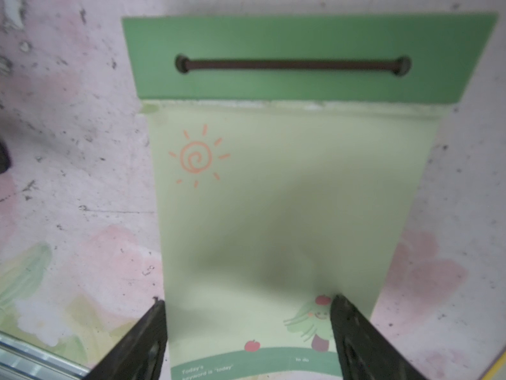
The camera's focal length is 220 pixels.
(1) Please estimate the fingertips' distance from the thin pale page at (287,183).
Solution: The gap is 5.8 cm.
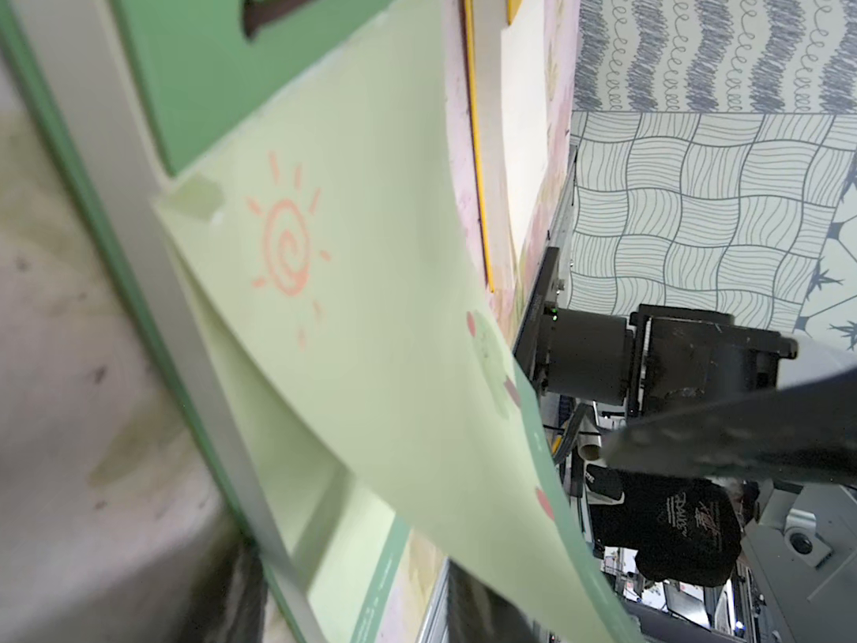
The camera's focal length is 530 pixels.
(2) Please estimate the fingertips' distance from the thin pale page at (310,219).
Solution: The gap is 6.0 cm.
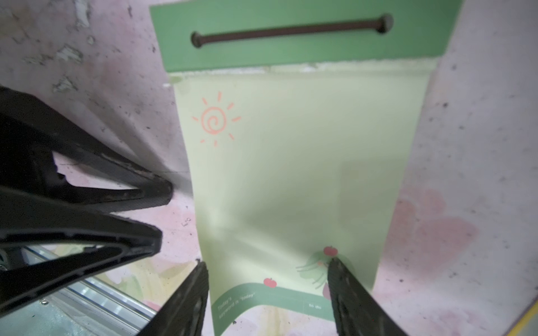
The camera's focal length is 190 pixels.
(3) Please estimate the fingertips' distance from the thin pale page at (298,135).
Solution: The gap is 6.6 cm.
